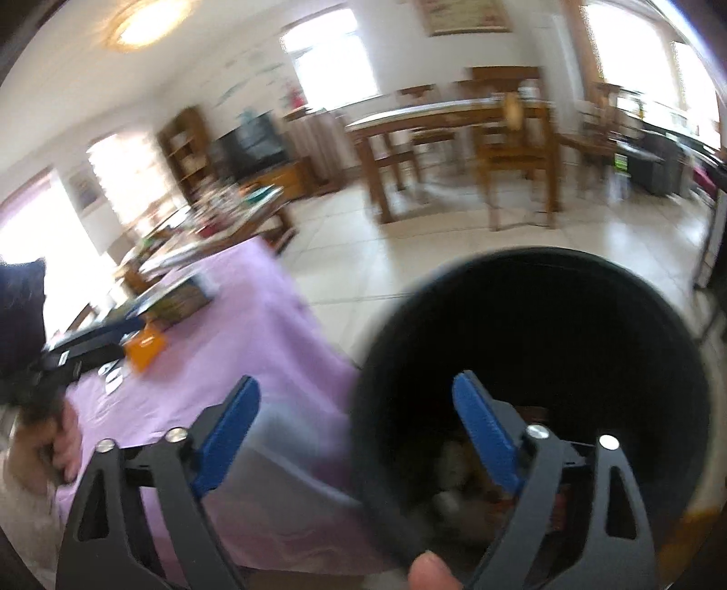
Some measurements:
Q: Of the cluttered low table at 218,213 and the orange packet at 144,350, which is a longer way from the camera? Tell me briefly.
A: I think the cluttered low table.
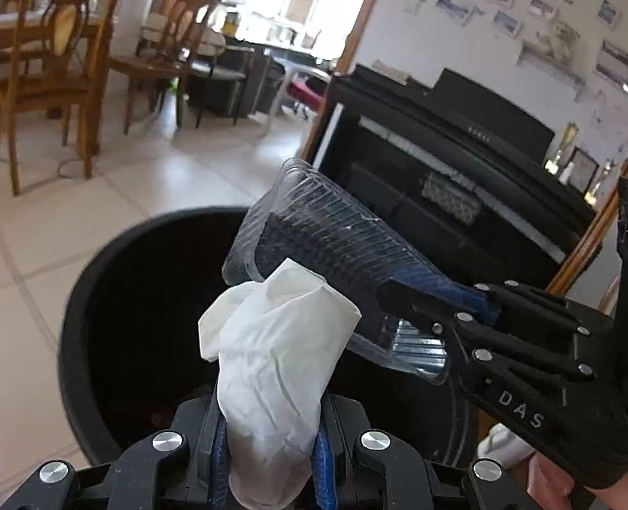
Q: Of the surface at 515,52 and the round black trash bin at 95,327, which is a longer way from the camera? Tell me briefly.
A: I think the surface at 515,52.
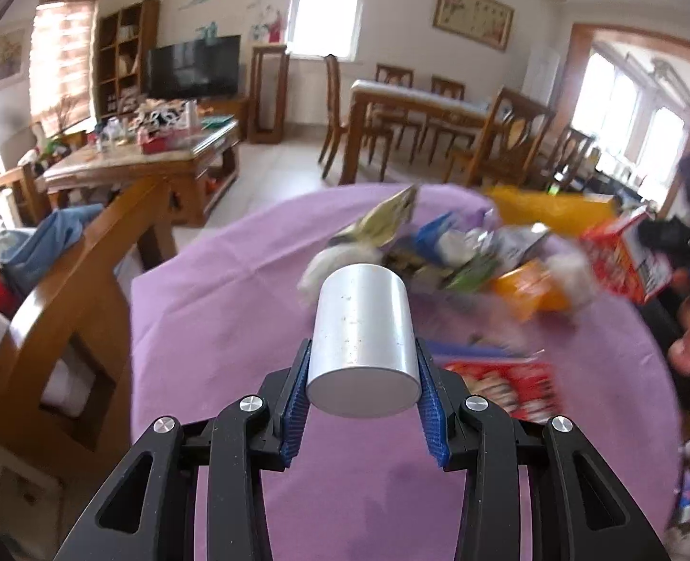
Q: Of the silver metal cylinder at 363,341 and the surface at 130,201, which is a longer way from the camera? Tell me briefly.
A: I think the surface at 130,201.
